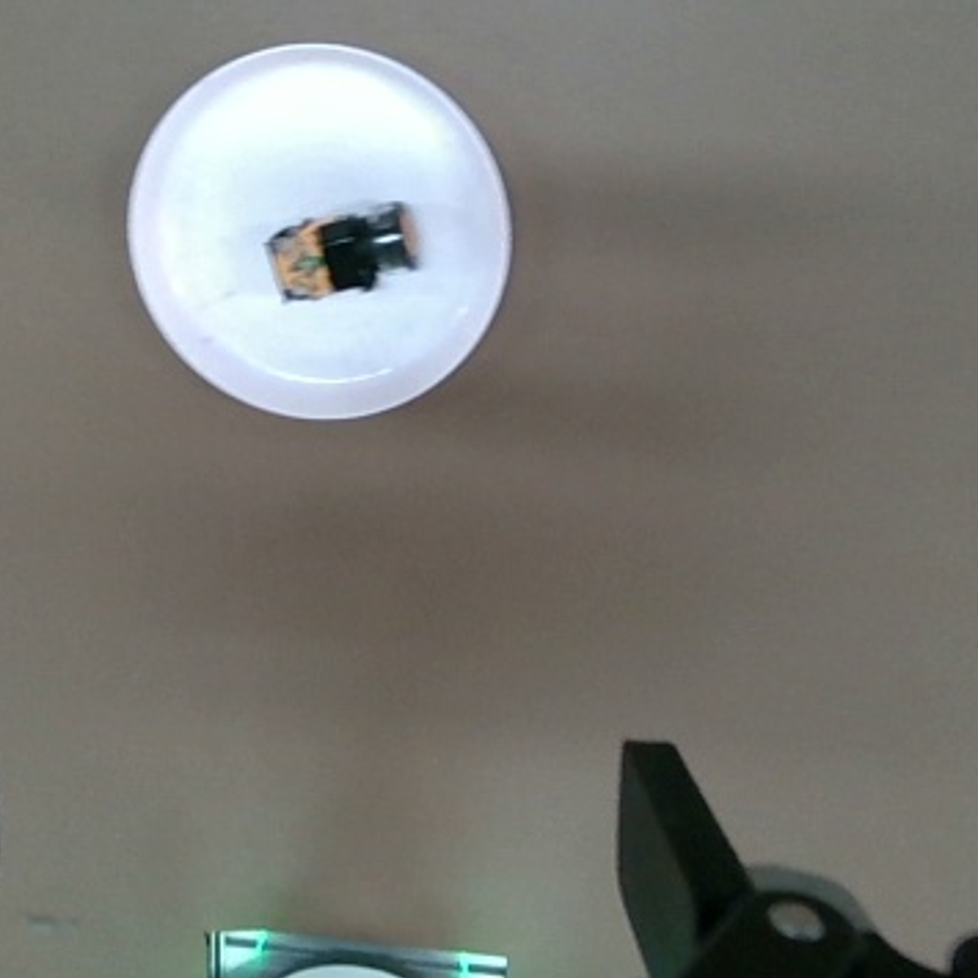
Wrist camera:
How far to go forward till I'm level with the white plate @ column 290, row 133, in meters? 0.371 m in the pointing direction.
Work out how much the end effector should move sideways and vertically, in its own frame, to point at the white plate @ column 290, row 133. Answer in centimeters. You'd move 3.2 cm to the left and 13.7 cm up.
